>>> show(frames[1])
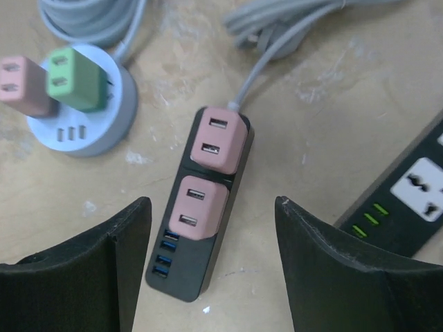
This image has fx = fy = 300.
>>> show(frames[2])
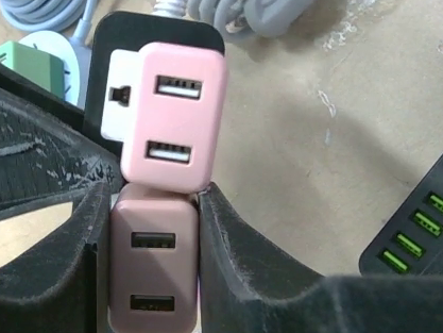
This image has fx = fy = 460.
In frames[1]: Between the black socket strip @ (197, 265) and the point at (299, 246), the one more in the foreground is the point at (299, 246).
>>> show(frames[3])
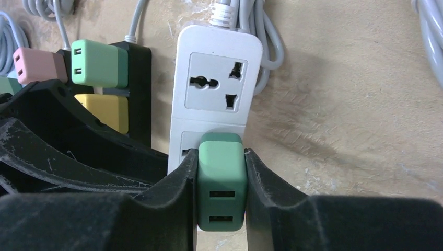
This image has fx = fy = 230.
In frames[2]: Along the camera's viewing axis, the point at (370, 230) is 24.9cm out.
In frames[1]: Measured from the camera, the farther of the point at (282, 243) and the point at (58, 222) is the point at (58, 222).
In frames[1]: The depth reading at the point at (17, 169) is 32.3cm.
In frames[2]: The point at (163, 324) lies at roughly 12.6cm from the camera.
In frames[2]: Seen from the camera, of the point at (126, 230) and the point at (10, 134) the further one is the point at (10, 134).
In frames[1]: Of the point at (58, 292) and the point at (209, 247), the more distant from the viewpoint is the point at (209, 247).
